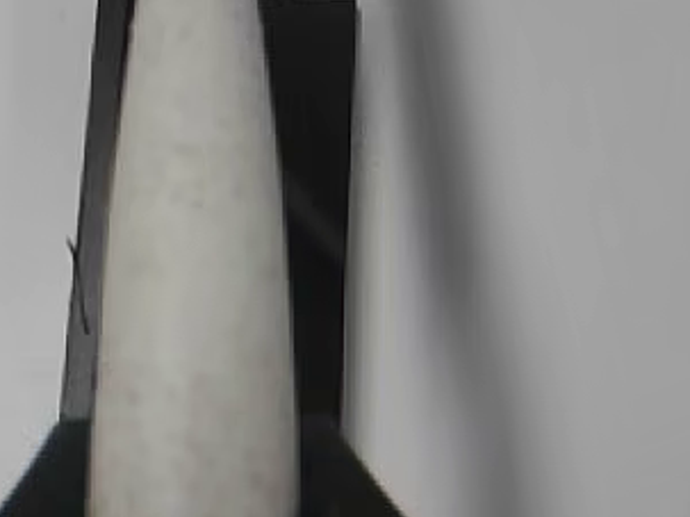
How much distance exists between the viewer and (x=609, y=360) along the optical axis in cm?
31.3

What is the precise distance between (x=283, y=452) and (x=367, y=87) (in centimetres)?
24.2

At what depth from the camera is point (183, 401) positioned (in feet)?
0.311

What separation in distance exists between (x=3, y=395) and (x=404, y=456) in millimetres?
113

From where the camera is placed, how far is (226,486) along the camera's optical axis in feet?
0.301

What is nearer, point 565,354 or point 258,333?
point 258,333

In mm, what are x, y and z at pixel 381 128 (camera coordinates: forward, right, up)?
(327, 10, 38)

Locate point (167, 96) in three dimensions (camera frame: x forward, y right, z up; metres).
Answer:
(0.117, -0.019, 0.017)

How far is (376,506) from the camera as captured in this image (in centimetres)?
9.7

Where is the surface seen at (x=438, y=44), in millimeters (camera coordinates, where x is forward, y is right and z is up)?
(333, 27, 62)

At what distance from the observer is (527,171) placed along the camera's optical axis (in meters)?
0.325

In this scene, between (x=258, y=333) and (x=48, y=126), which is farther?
(x=48, y=126)

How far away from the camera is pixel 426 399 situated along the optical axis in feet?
1.016

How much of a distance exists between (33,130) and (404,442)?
0.464 ft

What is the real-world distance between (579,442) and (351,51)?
0.127 m

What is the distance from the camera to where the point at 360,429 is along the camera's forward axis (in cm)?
30.8

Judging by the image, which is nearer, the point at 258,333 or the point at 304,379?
the point at 258,333

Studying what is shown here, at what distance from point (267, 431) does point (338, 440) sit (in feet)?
0.050

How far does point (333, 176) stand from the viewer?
1.050 ft

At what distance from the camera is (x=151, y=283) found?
4.03 inches

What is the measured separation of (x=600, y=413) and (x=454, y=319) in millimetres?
45
